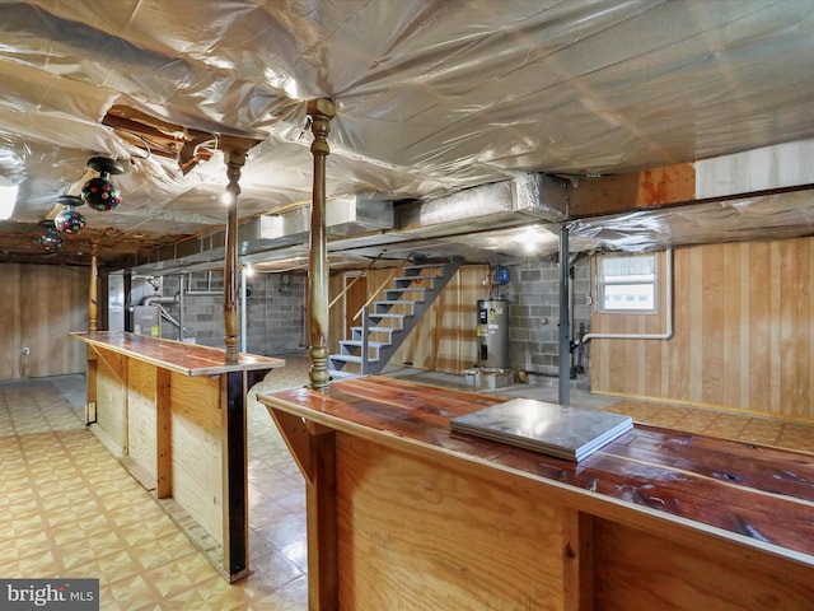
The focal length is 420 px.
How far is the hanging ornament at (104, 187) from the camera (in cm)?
231.1
